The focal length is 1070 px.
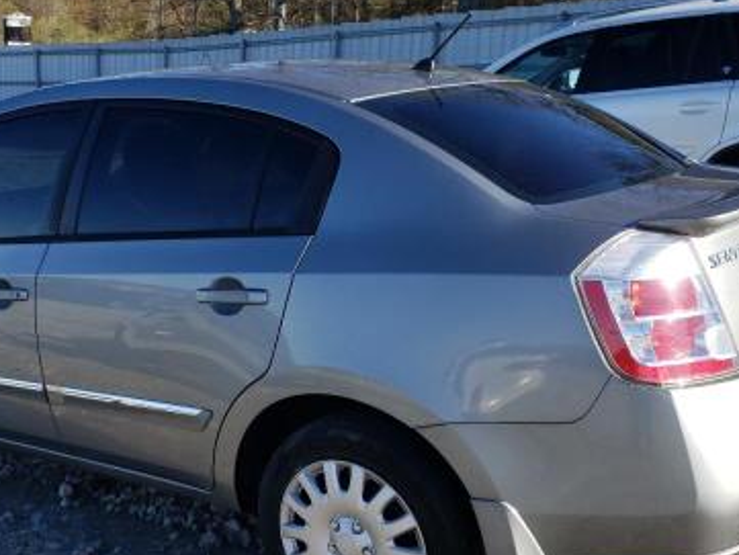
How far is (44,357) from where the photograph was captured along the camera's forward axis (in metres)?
3.70

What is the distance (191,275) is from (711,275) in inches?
58.8

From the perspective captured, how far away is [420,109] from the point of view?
11.1 ft

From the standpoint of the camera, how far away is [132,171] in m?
3.64

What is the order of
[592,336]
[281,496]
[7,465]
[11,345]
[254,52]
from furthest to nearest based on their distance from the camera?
[254,52] > [7,465] > [11,345] > [281,496] > [592,336]

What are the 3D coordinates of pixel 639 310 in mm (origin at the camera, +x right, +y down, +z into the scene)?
(654, 82, 2690)

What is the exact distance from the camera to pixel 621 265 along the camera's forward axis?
2721 millimetres

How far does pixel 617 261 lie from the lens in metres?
2.73

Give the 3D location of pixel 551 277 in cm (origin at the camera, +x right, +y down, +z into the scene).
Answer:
(45, 0, 274)

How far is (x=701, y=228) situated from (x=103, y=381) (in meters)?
1.94

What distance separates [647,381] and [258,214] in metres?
1.27

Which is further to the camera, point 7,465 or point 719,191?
point 7,465

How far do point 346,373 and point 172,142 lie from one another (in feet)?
3.69

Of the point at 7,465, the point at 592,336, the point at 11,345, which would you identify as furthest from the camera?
the point at 7,465

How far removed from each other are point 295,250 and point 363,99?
563mm

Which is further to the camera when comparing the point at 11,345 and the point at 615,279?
the point at 11,345

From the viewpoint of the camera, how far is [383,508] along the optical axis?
3016 millimetres

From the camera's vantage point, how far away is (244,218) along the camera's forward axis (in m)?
3.31

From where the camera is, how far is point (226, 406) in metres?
3.26

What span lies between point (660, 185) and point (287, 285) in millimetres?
1197

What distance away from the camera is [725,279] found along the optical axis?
9.36ft

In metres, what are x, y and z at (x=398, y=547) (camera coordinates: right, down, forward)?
(0.08, 0.76, 3.01)
